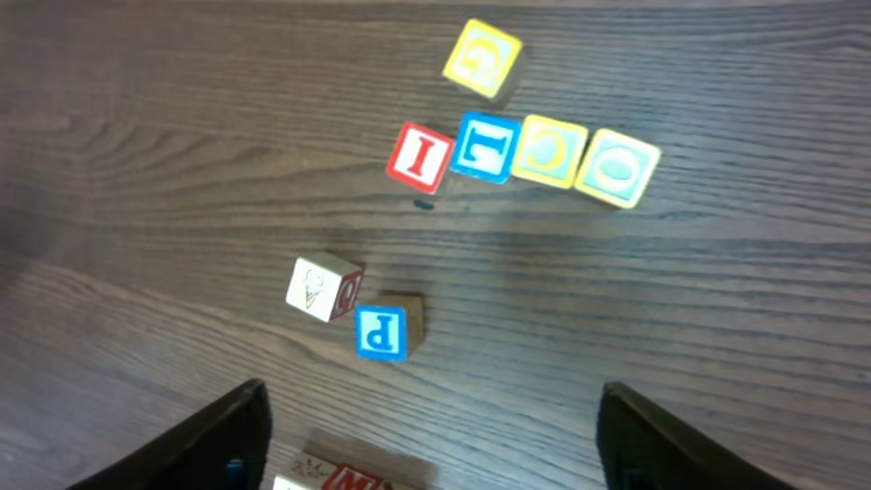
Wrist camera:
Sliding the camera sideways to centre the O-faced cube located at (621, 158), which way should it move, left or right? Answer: right
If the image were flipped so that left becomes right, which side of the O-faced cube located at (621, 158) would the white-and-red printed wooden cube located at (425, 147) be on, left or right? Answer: right
